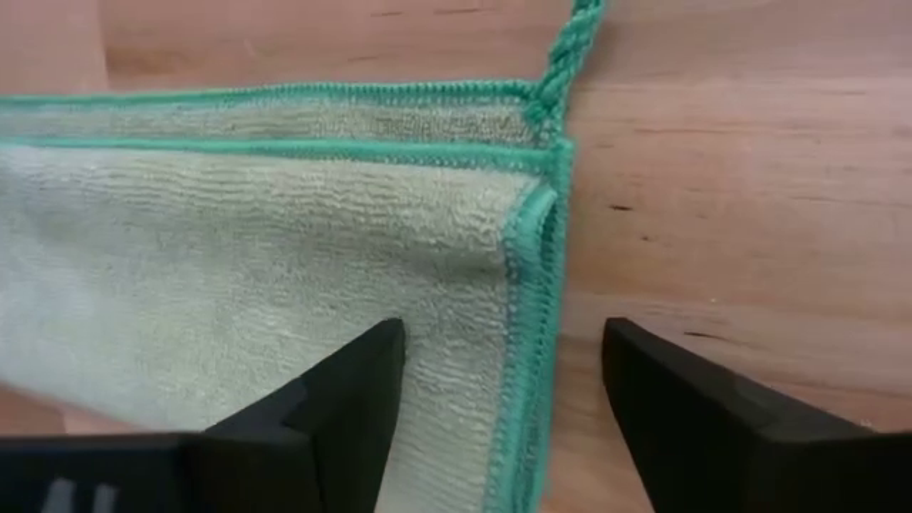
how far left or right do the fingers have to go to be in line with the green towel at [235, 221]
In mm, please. left: 73 mm
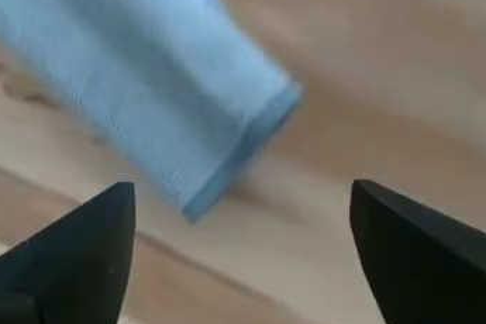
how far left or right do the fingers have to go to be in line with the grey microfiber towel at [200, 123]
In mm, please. left: 11 mm
